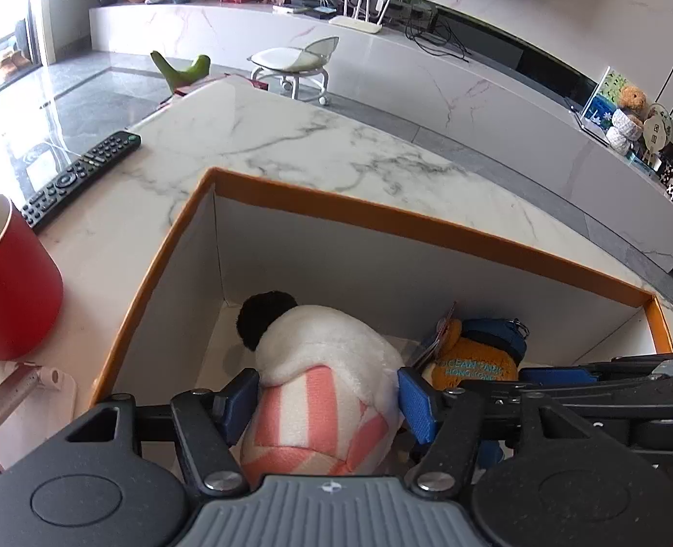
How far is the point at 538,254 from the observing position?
17.3 cm

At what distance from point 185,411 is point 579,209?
1.620 meters

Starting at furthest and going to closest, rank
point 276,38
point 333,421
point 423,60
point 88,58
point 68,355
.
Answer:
point 88,58 > point 276,38 > point 423,60 > point 68,355 > point 333,421

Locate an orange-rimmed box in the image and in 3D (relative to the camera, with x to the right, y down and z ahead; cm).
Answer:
[407,225], at (3.4, -2.3, 17.2)

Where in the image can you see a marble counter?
[310,145]

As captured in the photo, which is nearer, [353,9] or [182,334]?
[182,334]

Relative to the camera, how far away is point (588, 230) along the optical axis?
1.192m

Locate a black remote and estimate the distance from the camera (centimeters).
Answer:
[82, 176], 28.5 centimeters

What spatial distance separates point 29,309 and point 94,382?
0.066 m

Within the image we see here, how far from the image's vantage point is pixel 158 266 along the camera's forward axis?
0.125m

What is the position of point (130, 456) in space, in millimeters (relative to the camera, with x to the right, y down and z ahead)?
(-43, 38, 60)

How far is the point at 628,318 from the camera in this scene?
0.649 feet

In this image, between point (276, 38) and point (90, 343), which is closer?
point (90, 343)

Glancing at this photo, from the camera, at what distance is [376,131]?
44.2cm

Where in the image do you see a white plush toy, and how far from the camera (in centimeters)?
[324,349], 13.2 centimeters

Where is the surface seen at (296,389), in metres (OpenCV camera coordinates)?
(-0.014, 0.040, 0.120)

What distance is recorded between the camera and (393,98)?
1.305 m

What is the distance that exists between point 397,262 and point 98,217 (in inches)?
10.43

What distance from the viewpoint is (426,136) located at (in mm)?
1302

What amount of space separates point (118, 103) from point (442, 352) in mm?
1547

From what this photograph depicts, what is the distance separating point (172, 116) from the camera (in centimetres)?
39.4
